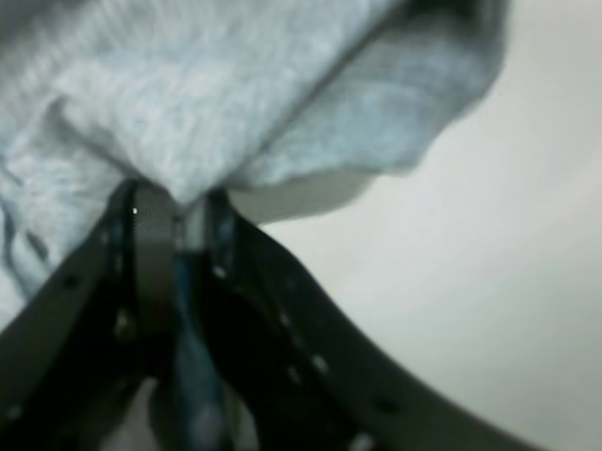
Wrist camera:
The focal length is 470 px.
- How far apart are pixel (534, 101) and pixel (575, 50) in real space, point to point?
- about 2.3 centimetres
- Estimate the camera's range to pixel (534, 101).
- about 18.2 centimetres
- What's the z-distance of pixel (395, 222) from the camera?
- about 17.1 centimetres
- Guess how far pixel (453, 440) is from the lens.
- about 5.5 centimetres
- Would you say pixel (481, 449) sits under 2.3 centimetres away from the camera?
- nope
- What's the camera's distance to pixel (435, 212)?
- about 17.4 centimetres
